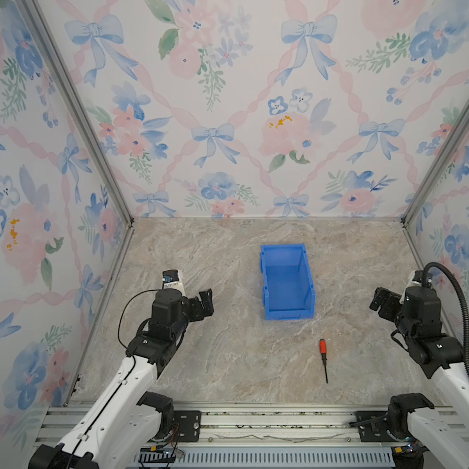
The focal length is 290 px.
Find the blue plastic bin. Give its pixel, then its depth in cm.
(287, 285), 104.7 cm
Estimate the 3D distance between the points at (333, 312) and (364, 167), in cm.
53.8
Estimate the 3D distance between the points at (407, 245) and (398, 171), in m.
0.289
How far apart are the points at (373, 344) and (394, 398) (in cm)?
21.7
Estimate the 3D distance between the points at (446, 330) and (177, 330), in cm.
85.1
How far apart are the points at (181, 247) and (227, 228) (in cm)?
19.9
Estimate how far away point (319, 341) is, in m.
0.895
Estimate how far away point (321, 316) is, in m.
0.953
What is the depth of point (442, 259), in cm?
104.5
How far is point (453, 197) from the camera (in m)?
0.993
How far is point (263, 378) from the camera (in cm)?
83.5
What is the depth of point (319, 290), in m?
1.015
